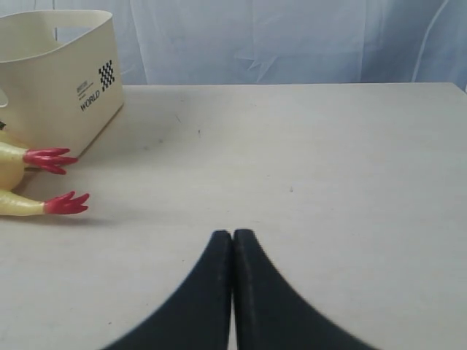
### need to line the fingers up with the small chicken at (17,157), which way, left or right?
left

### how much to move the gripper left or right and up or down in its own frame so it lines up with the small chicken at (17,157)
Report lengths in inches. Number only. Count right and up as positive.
(-8.2, -1.9)

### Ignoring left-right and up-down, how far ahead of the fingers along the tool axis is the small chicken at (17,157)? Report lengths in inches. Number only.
9.3

